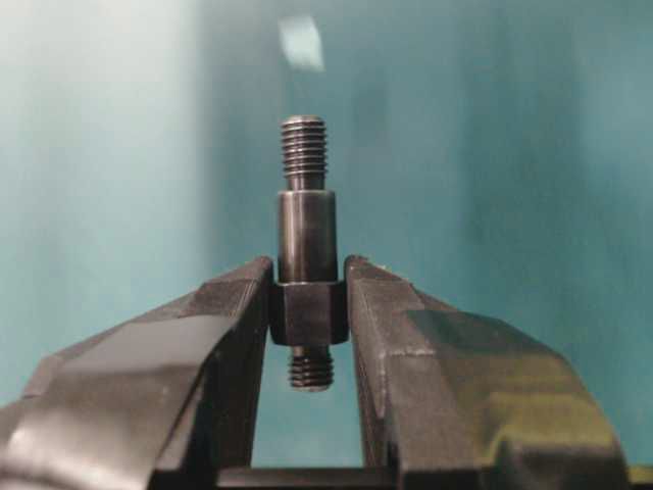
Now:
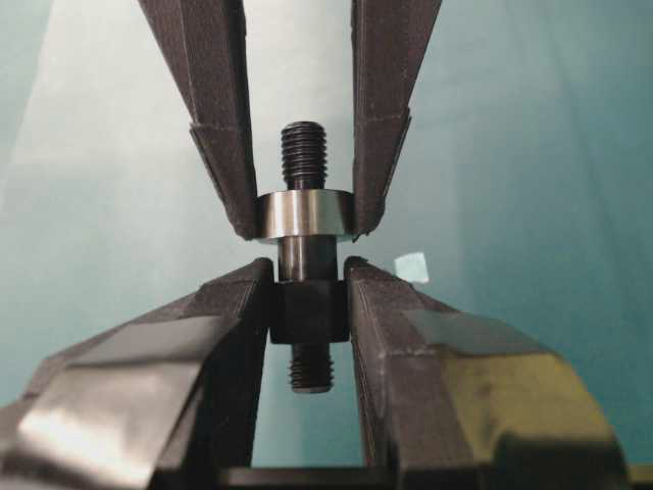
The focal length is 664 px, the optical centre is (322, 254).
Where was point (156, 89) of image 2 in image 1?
out of view
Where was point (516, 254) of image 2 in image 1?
[424, 53]
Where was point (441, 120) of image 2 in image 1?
out of view
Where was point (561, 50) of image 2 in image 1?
out of view
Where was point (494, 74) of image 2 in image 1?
out of view
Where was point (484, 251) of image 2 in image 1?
[389, 46]
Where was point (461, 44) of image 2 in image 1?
out of view
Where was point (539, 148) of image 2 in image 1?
out of view
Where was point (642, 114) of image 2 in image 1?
out of view
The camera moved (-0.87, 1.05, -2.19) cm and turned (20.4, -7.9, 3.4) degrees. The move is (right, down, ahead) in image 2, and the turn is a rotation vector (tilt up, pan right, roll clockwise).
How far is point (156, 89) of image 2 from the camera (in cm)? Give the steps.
Match in image 1: out of view, so can't triangulate
Estimated depth ≈ 31.9 cm
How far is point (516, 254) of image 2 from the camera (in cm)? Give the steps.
Match in image 1: (424, 53)
Lens distortion: small
With the camera's turn undone = (424, 53) rotated by (-20.4, 7.9, -3.4) degrees = (509, 285)
Shift in y = 285 - 254 = 31 px
Pixels from centre = 285 - 254 = 31 px
Depth = (focal length · move down - pixels from centre · move ahead) / shift = (664 · 1.05 - 31 · (-2.19)) / 31 = (697.2 - (-67.89)) / 31 = 765.09 / 31 = 24.7 cm
